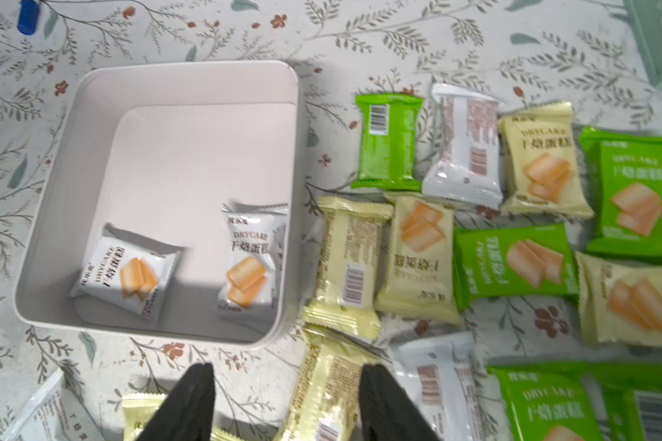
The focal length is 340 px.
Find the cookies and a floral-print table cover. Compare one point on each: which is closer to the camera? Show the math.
Cookies: at (635, 195), depth ≈ 22.4 cm
Floral-print table cover: at (189, 1), depth ≈ 36.6 cm
Comparison: 22.4 < 36.6
Answer: cookies
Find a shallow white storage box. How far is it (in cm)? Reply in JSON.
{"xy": [69, 187], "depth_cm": 26.8}
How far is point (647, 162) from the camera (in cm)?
22.9
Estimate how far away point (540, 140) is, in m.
0.24
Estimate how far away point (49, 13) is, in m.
0.40
